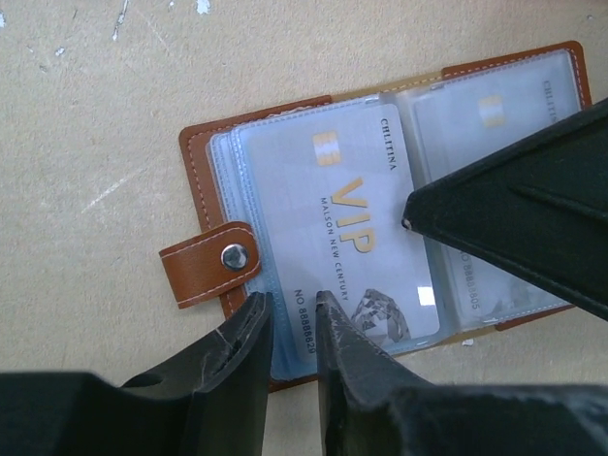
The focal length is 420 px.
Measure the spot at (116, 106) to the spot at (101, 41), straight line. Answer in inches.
0.9 inches

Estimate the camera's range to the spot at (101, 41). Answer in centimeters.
15.0 centimeters

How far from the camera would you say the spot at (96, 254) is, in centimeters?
15.4 centimeters

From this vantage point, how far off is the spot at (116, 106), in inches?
6.0 inches

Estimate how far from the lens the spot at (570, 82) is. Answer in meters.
0.157 meters

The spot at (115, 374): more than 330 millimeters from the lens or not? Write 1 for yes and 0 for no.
0

